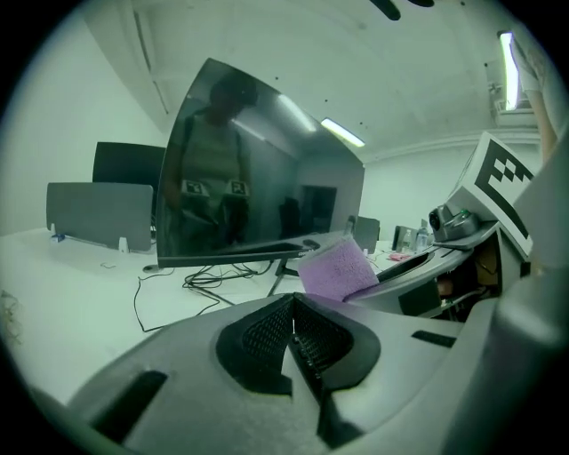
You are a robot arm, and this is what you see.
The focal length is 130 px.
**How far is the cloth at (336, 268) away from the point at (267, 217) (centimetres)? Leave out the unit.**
17.7

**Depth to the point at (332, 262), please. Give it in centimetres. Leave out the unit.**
11.6

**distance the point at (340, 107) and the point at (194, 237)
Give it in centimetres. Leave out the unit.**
347.6

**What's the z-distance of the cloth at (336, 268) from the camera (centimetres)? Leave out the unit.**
11.4

